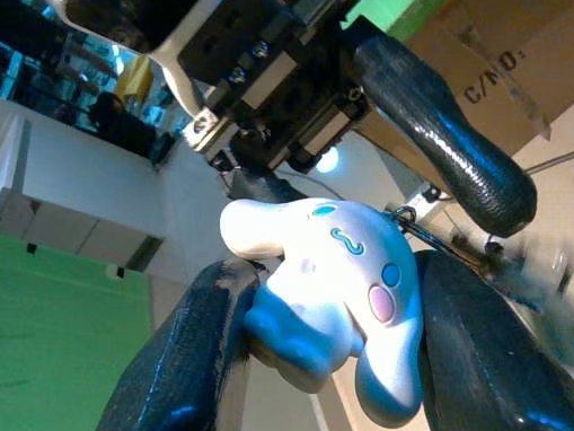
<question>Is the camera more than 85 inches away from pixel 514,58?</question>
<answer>Nope.</answer>
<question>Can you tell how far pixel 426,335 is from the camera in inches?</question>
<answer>3 inches.</answer>
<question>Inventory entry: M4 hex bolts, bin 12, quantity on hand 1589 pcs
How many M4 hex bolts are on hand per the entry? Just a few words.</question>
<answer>1589 pcs</answer>
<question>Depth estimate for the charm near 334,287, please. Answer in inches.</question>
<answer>3 inches.</answer>
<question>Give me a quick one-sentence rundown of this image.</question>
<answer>A robot hand with black fingers is holding a pale, rounded charm with blue and pink markings, with a cardboard box and green surfaces in the background.</answer>
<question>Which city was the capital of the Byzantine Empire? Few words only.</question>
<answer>Constantinople</answer>
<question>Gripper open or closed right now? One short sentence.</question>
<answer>It's closed around the item it is holding.</answer>
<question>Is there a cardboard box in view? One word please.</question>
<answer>Yes</answer>
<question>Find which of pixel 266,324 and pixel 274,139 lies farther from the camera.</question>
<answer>Pixel 274,139.</answer>
